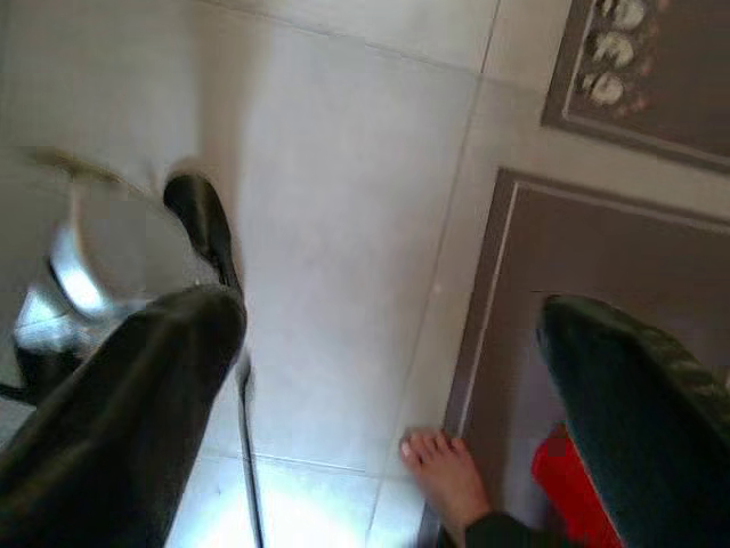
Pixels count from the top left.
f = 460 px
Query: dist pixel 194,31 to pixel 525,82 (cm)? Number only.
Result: 45.3
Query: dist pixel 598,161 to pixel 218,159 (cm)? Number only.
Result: 53.8
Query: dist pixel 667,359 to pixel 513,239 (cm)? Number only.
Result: 63.9
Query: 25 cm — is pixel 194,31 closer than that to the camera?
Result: no
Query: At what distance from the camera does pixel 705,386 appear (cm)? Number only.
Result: 6.1
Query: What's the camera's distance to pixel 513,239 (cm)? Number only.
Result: 67.8
